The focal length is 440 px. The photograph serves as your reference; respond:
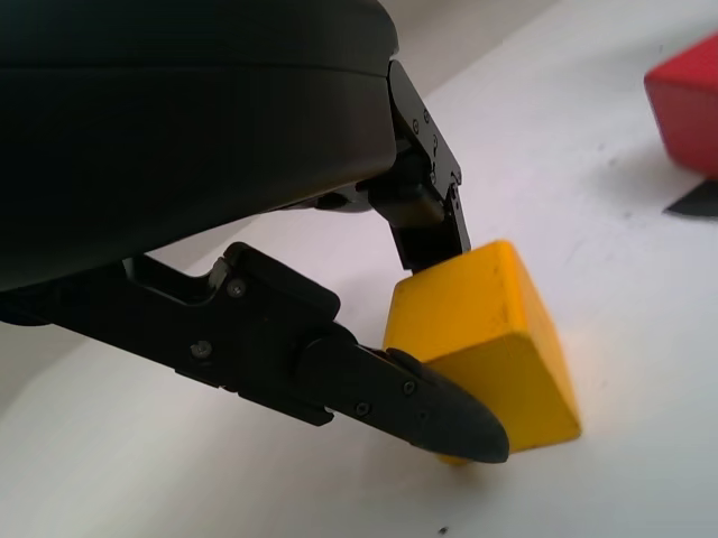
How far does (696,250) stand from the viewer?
0.162 metres

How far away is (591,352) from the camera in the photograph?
0.505 feet

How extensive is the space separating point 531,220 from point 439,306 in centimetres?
12.7

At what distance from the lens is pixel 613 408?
135 mm

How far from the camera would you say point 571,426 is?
12.7cm

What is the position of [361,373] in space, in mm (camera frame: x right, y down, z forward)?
(1, 23, 91)

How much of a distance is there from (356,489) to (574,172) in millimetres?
199

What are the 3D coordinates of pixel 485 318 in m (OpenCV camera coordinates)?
(0.034, 0.014, 0.116)

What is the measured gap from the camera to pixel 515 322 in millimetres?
111

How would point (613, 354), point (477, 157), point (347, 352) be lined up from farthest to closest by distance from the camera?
point (477, 157) → point (613, 354) → point (347, 352)

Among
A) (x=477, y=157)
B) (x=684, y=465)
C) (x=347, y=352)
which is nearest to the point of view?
(x=347, y=352)

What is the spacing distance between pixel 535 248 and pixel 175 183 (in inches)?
7.57

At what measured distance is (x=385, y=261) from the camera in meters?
0.283

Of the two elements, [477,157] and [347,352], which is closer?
[347,352]

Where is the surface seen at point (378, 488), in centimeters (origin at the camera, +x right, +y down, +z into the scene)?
(0.7, 8.0, 15.7)

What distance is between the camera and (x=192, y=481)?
21.8cm

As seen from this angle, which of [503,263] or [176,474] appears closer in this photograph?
[503,263]

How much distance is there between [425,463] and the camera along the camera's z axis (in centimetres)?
15.5

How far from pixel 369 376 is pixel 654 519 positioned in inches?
3.29

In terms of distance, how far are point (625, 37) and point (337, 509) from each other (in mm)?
387

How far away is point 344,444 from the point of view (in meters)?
0.182

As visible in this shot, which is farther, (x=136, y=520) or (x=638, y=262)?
(x=136, y=520)
